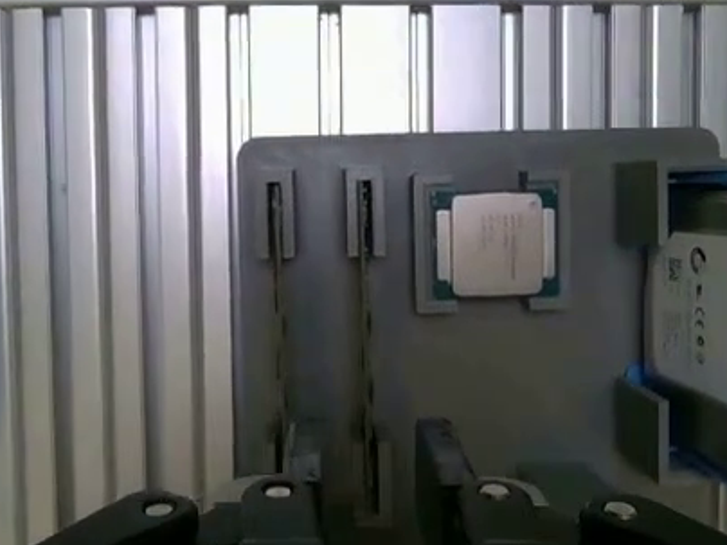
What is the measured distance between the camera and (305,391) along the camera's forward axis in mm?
307

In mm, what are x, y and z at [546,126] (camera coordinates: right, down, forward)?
(80, -64, 312)

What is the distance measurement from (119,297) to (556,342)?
0.190 m

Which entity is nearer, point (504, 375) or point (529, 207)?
point (529, 207)

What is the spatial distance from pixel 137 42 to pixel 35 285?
0.115m

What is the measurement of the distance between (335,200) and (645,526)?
21.6cm

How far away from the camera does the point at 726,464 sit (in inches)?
10.30

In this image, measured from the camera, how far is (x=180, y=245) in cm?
30.4

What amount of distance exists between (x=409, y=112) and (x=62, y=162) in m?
0.153

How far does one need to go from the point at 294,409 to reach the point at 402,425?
0.047 metres

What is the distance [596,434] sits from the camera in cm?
32.0

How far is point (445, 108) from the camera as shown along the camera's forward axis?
307 mm

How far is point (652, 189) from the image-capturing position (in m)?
0.277

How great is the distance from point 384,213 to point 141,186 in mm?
106

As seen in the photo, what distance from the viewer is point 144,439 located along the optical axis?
1.022 ft

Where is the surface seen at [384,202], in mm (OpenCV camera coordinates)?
(8, -30, 300)

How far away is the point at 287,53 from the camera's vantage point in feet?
0.981

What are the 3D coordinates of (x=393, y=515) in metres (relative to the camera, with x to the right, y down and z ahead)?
(0.012, 0.104, 0.313)

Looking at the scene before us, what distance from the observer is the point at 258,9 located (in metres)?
0.296
